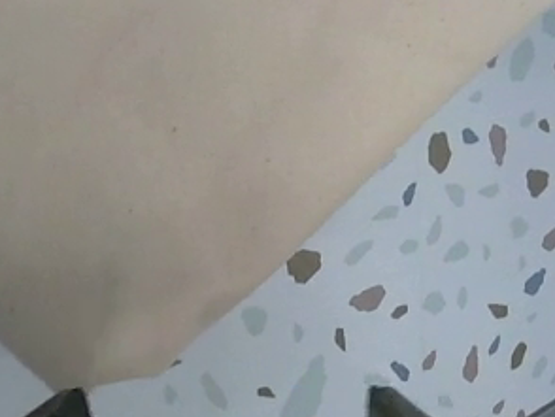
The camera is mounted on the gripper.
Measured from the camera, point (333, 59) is 202 mm away.
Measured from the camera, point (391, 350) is 345 mm away.
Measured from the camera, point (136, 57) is 170 mm away.
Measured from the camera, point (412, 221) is 337 mm away.
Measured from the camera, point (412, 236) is 339 mm away.
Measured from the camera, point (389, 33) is 212 mm away.
